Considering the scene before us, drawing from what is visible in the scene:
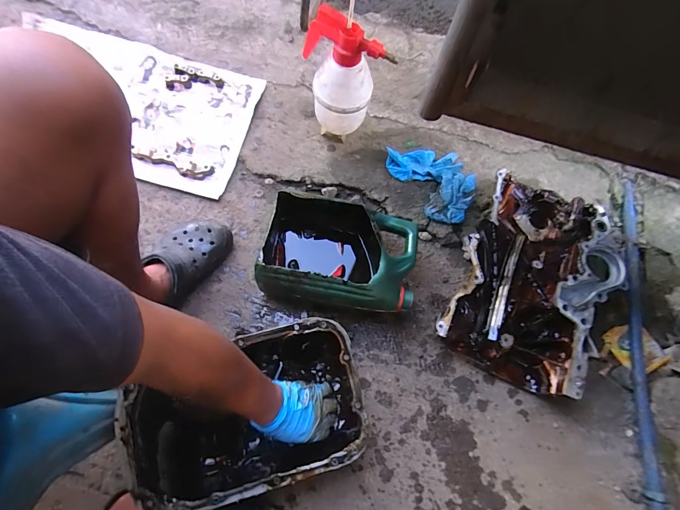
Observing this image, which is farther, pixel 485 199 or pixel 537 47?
pixel 485 199

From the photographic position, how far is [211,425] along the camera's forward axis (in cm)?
54.5

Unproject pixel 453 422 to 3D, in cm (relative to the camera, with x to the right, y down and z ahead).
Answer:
(20.3, 29.9, 64.0)

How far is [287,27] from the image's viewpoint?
0.877 m

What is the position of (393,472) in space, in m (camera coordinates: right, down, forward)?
(0.090, 0.366, 0.606)

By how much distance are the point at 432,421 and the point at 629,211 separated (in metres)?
0.627

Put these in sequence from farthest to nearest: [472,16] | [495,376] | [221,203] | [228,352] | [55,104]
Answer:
[221,203] > [495,376] > [472,16] > [228,352] > [55,104]

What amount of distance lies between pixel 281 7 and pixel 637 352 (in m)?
1.084

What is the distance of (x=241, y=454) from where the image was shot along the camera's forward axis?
56.6 cm

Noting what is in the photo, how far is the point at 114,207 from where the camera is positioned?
15.03 inches

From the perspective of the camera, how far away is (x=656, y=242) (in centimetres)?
76.7

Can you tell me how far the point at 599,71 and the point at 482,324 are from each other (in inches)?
16.39

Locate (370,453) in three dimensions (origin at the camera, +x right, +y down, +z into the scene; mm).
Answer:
(53, 339, 611)

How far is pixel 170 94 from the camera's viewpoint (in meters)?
0.813

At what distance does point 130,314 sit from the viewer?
0.271 m

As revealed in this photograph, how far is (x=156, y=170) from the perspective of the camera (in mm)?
767

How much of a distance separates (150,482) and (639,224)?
3.329ft

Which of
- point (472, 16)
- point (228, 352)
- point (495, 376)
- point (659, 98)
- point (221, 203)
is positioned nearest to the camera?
point (228, 352)

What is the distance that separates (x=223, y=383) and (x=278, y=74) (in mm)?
730

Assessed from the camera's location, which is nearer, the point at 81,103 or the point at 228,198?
the point at 81,103

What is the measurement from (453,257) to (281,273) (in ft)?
1.242

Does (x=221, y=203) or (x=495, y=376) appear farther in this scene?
(x=221, y=203)

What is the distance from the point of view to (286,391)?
0.529 metres
